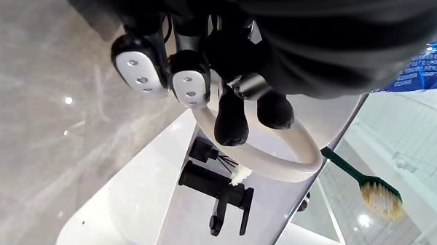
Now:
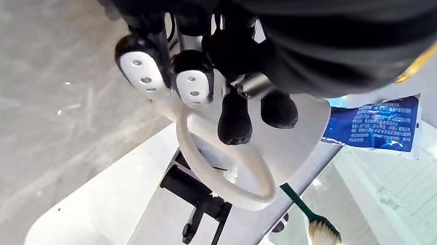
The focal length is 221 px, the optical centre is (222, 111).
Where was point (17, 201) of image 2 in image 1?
[39, 203]
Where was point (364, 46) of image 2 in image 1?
on the gripper
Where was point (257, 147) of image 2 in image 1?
hidden
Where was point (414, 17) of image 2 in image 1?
on the gripper
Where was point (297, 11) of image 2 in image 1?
on the gripper
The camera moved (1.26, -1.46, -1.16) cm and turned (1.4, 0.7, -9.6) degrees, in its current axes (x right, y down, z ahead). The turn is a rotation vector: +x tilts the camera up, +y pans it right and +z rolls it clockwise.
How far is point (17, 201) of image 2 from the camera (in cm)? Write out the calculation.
In image 1: (39, 203)
Lens distortion: small
Without the rotation = (39, 203) rotated by (-1.4, -0.7, 9.6) degrees = (19, 178)
Parallax in y = 178 - 201 = -23 px
Pixels from centre = 178 - 111 = 67 px
Depth = (focal length * move down - pixels from centre * move ahead) / parallax = (221 * (-1.46) - 67 * (-1.16)) / (-23) = (-322.66 - (-77.72)) / (-23) = -244.94 / (-23) = 10.6 cm
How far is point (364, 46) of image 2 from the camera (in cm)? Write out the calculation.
In image 1: it moves with the camera, so can't triangulate
Depth by eye: about 4.9 cm
